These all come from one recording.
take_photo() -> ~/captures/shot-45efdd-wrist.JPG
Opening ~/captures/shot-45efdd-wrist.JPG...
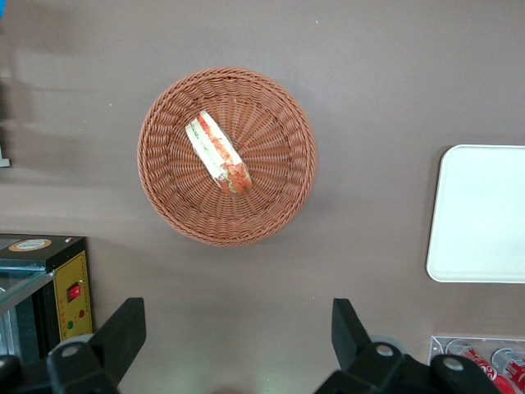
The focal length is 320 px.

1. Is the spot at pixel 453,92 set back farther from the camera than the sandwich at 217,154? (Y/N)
Y
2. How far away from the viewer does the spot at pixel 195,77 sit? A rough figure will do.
Roughly 20 inches from the viewpoint.
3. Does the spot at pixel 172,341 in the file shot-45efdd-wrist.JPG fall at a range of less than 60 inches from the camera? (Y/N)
Y
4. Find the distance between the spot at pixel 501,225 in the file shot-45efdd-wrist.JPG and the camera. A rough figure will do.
The camera is 24 inches from the spot at pixel 501,225 in the file shot-45efdd-wrist.JPG.
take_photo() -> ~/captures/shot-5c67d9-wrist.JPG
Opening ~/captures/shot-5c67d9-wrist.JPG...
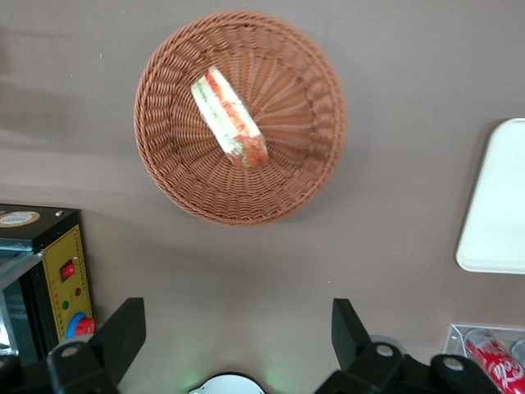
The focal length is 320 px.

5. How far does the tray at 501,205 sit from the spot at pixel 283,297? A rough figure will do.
Looks like 16 inches.
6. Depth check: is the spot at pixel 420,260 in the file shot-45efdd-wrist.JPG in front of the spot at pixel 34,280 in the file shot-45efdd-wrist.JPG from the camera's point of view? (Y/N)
N
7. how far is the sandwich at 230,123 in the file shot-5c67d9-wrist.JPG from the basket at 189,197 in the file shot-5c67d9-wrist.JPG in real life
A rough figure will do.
Best guess: 6 inches.
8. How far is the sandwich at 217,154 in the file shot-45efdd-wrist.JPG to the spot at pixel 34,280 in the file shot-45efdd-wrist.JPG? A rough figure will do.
My estimate is 13 inches.
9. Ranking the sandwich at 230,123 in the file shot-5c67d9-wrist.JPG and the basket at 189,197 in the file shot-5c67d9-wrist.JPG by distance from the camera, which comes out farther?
Farther: the basket
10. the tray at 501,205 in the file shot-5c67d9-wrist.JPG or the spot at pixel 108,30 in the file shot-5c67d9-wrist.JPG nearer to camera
The spot at pixel 108,30 in the file shot-5c67d9-wrist.JPG is closer to the camera.
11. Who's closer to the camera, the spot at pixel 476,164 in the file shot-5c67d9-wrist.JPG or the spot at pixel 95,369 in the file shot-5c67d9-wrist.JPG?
The spot at pixel 95,369 in the file shot-5c67d9-wrist.JPG is in front.
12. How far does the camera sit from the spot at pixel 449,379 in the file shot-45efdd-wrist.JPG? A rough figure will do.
It's about 4 inches away.
